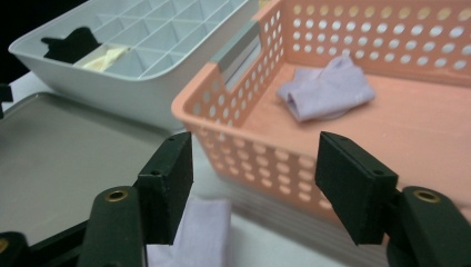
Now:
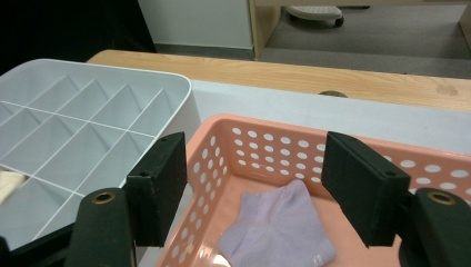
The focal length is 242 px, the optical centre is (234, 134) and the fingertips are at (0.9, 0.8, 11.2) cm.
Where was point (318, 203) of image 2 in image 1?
[372, 79]
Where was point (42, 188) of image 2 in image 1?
[137, 57]
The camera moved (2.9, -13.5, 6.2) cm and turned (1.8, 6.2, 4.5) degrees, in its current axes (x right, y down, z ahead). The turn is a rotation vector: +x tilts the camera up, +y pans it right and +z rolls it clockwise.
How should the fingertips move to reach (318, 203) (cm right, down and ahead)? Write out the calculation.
In image 1: (372, 79)
Lens distortion: small
With the camera's turn undone = (372, 79) rotated by (-1.8, -6.2, -4.5) degrees = (334, 81)
Disparity in y = 81 − 203 = -122 px
Pixels from centre = 81 − 134 = -53 px
Depth = (focal length × move down − pixels from centre × move ahead) / disparity = (242 × (-13.5) − (-53) × 6.2) / (-122) = (-3267 − (-328.6)) / (-122) = -2938.4 / (-122) = 24.1 cm
Right of the camera = (x − centre x) × depth / focal length = (318 − 234) × 24.1 / 242 = 8.4 cm
Down from the camera = (y − centre y) × depth / focal length = (203 − 134) × 24.1 / 242 = 6.9 cm
From the fingertips = (right, down, depth) − fingertips = (8.4, 6.9, 24.1) − (0.9, 0.8, 11.2) = (7.5, 6.1, 12.9) cm
Between the fingers? no
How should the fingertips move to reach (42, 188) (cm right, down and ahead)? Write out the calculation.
In image 1: (137, 57)
Lens distortion: small
With the camera's turn undone = (137, 57) rotated by (-1.8, -6.2, -4.5) degrees = (100, 71)
Disparity in y = 71 − 188 = -117 px
Pixels from centre = 71 − 134 = -63 px
Depth = (focal length × move down − pixels from centre × move ahead) / disparity = (242 × (-13.5) − (-63) × 6.2) / (-117) = (-3267 − (-390.6)) / (-117) = -2876.4 / (-117) = 24.6 cm
Right of the camera ≈ -19.7 cm
Down from the camera ≈ 5.6 cm
From the fingertips = (right, down, depth) − fingertips = (-19.7, 5.6, 24.6) − (0.9, 0.8, 11.2) = (-20.6, 4.8, 13.4) cm
Between the fingers? no
